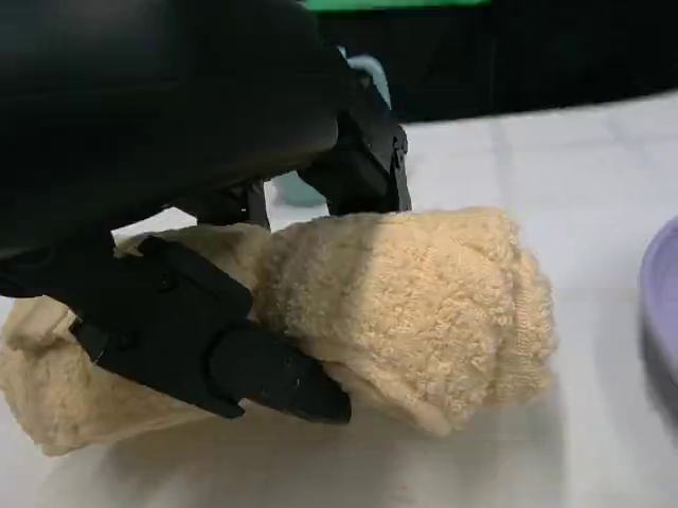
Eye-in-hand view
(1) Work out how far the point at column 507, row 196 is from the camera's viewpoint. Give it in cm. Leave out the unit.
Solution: 27.8
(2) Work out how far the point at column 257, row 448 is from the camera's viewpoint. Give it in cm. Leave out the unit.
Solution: 15.7
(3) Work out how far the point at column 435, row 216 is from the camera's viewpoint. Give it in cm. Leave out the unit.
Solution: 11.4
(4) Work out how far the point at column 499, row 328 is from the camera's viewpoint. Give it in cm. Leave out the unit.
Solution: 10.2
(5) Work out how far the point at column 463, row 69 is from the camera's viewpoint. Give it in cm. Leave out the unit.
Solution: 69.8
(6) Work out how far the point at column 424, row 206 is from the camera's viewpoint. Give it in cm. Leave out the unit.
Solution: 28.9
